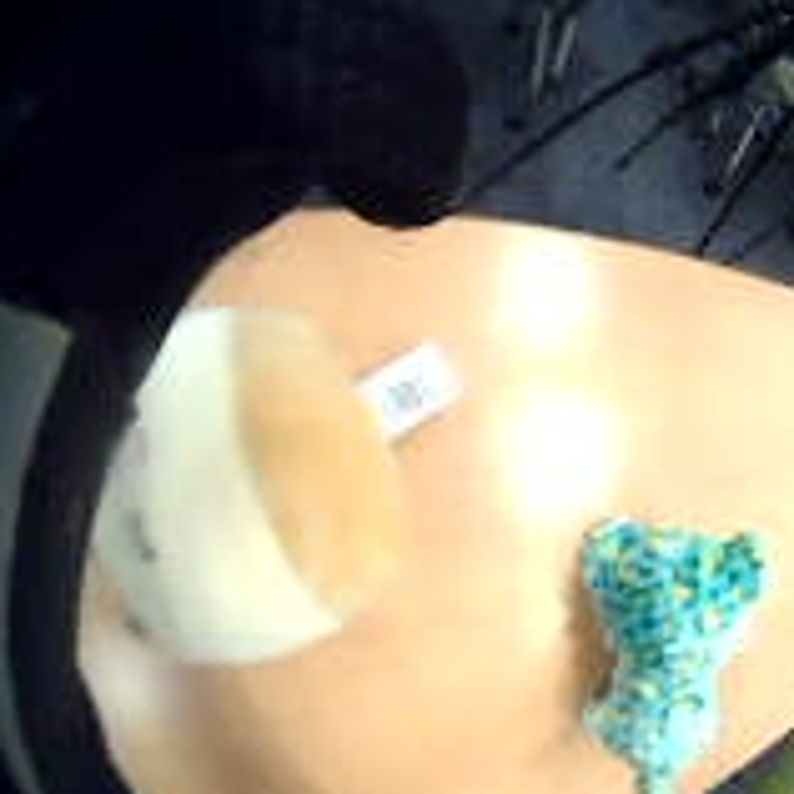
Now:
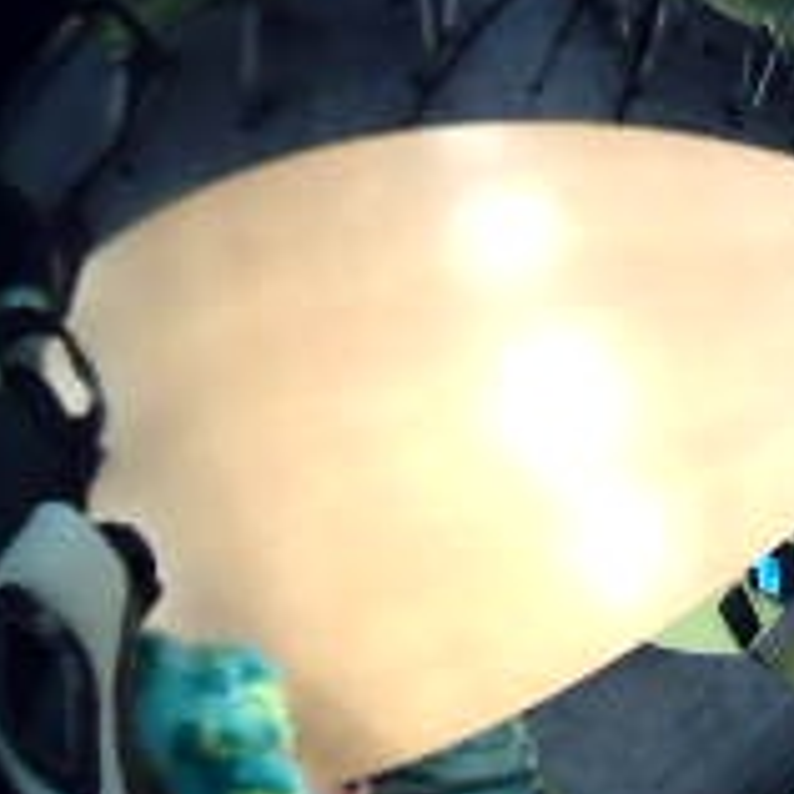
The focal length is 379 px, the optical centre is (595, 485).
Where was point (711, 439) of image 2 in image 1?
[788, 634]
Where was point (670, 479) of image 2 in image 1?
[750, 673]
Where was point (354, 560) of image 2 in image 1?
[459, 760]
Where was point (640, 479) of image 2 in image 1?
[729, 676]
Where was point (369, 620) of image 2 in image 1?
out of view
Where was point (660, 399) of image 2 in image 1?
[763, 602]
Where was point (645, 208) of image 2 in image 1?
[792, 404]
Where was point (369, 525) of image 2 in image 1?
[484, 730]
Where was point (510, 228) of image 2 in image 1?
[684, 421]
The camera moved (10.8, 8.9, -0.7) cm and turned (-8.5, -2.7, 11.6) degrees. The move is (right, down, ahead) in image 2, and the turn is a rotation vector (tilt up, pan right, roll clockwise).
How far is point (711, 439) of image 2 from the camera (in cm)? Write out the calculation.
Match in image 1: (788, 634)
Lens distortion: too large to triangulate
Estimated depth: about 31.8 cm
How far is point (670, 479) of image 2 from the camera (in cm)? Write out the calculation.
Match in image 1: (750, 673)
Lens distortion: too large to triangulate
Estimated depth: about 30.2 cm
